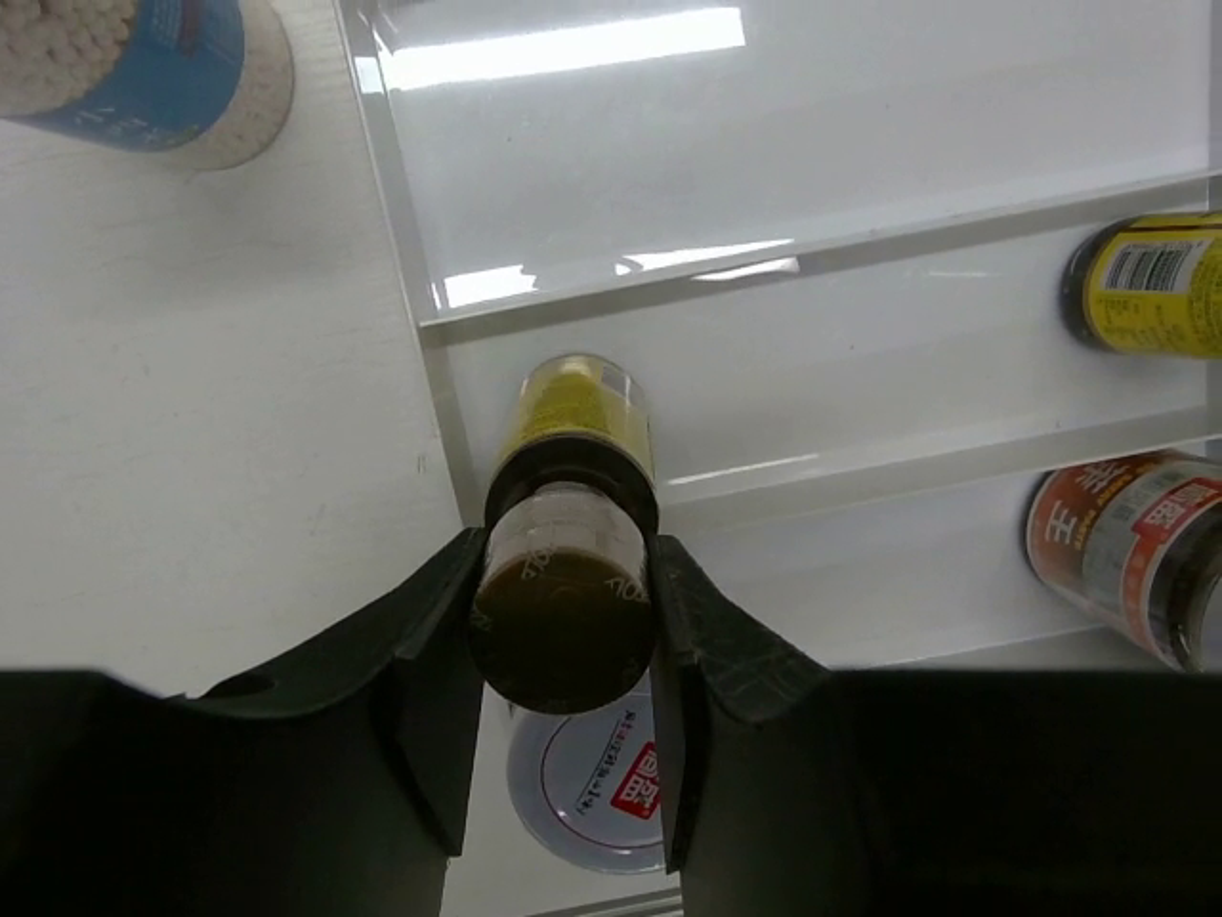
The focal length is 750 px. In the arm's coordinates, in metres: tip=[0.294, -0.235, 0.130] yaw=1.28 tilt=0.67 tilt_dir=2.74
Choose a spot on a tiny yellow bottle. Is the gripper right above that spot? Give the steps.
Tiny yellow bottle: at (579, 411)
Spot straight below the gripper: (569, 550)
Error right in the image ≈ 0.003 m
Error up in the image ≈ 0.024 m
Image right, in the arm's axes = (cos(yaw), sin(yaw)) = (cos(1.28), sin(1.28)) = (0.287, 0.958)
Image up, in the arm's axes = (-sin(yaw), cos(yaw)) = (-0.958, 0.287)
Move = error right × image right + error up × image up = 0.003 × (0.287, 0.958) + 0.024 × (-0.958, 0.287) = (-0.022, 0.010) m
Goal = tip + move = (0.294, -0.235) + (-0.022, 0.010) = (0.272, -0.225) m
Length of the move = √((-0.022)² + 0.010²) = 0.024 m
Lined up (within 0.02 m)? 0.024 ≥ 0.02, so no
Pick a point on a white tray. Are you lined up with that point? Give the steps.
White tray: at (411, 230)
Spot straight below the gripper: (569, 550)
Error right in the image ≈ -0.045 m
Error up in the image ≈ 0.071 m
Image right, in the arm's axes = (cos(yaw), sin(yaw)) = (cos(1.28), sin(1.28)) = (0.287, 0.958)
Image up, in the arm's axes = (-sin(yaw), cos(yaw)) = (-0.958, 0.287)
Move = error right × image right + error up × image up = -0.045 × (0.287, 0.958) + 0.071 × (-0.958, 0.287) = (-0.081, -0.023) m
Goal = tip + move = (0.294, -0.235) + (-0.081, -0.023) = (0.213, -0.258) m
Length of the move = √((-0.081)² + (-0.023)²) = 0.084 m
Lined up (within 0.02 m)? 0.084 ≥ 0.02, so no
